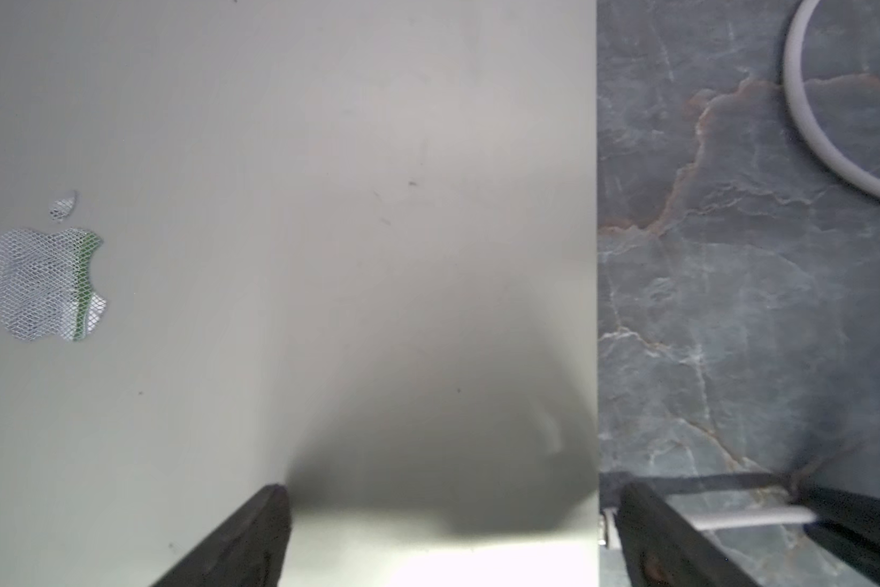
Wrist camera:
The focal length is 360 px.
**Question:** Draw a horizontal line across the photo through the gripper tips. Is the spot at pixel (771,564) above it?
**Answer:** no

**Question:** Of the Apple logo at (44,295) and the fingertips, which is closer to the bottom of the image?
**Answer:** the fingertips

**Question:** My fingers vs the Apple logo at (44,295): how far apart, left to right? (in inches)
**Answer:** 4.2 inches to the left

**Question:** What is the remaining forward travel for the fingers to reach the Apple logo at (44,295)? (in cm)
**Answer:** 2.4 centimetres

